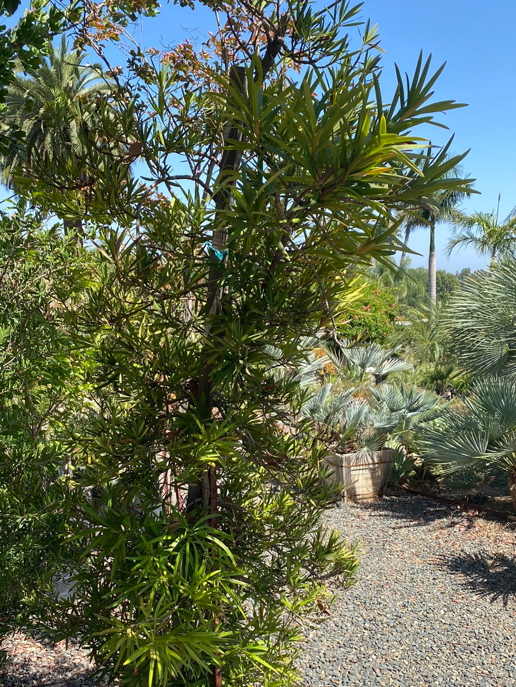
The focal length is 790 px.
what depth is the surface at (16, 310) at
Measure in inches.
176.1
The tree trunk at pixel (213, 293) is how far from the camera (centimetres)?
393.3
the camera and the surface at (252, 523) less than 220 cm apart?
no
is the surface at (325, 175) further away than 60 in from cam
yes
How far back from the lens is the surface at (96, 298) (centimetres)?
396.1
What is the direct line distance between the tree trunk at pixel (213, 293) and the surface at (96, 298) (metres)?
0.594
